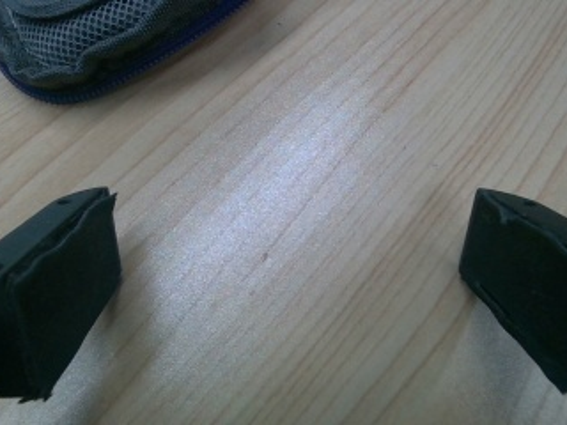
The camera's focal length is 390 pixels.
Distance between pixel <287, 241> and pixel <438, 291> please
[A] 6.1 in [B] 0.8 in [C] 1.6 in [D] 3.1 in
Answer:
C
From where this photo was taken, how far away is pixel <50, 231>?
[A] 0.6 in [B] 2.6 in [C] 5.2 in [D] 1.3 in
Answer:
B
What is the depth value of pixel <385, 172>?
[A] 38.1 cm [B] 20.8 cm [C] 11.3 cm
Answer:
C
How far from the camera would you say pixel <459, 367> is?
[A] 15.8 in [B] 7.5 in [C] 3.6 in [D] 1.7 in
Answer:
C
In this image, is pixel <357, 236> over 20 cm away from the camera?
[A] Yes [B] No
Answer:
B
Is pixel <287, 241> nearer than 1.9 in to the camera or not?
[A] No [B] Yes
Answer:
A
